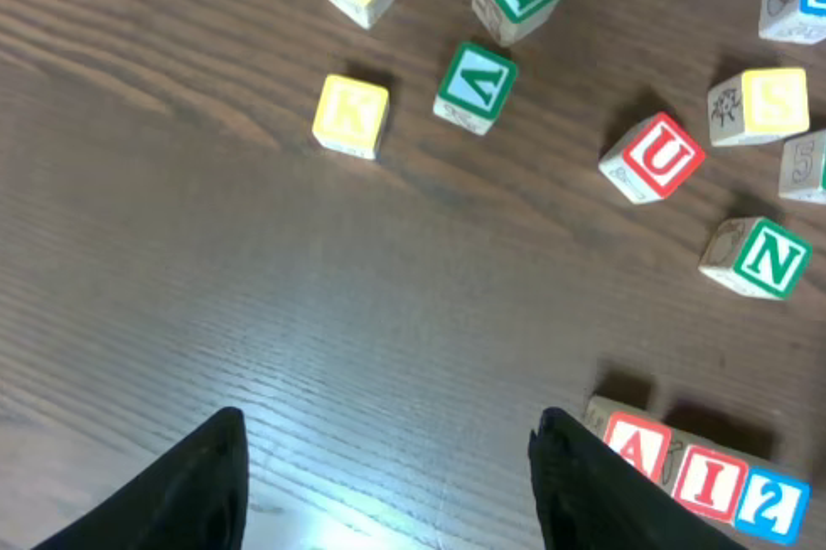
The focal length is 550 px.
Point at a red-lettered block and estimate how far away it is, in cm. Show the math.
Location: (656, 156)
Edges: (622, 190), (681, 130)
Apparent span = sqrt((681 - 622)**2 + (190 - 130)**2) = 84 px
Real span ~ 3.8 cm
Depth = focal length * real span / apparent span = 550 * 3.8 / 84 = 24.9 cm
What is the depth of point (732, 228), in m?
0.271
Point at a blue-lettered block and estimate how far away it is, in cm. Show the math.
Location: (769, 518)
Edges: (743, 497), (803, 517)
Apparent span = sqrt((803 - 743)**2 + (517 - 497)**2) = 63 px
Real span ~ 2.9 cm
Depth = focal length * real span / apparent span = 550 * 2.9 / 63 = 25.3 cm
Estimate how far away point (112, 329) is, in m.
0.291
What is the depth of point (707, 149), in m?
0.284
